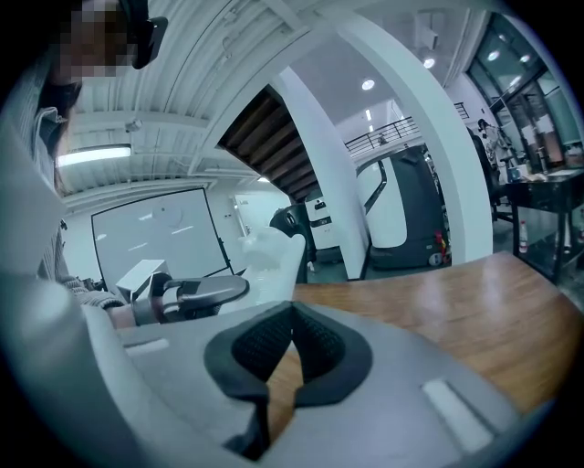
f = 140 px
(1) How far away from the viewer does the point at (312,193) sit (m)? Format: JSON
Solution: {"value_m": 1.9}
(2) Please compare the point at (389,203) and the point at (198,132) and say which is nearer to the camera. Format: JSON
Solution: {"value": "point at (389,203)"}
(3) Order the point at (302,169) and the point at (310,150) by distance to the camera: which is closest? Format: JSON
Solution: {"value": "point at (310,150)"}
(4) What's the distance from my viewpoint to the point at (283,170) (m)? Format: JSON
Solution: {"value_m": 2.5}
(5) Next, the distance between the point at (310,150) and the point at (225,151). Measure in m. Format: JSON
Solution: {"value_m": 1.8}
(6) Straight-line distance, the point at (198,132) to the point at (312,193) (m)? Format: JSON
Solution: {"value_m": 1.9}
(7) Camera-to-point at (225,151) range (m)? Format: JSON
Solution: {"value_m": 2.1}
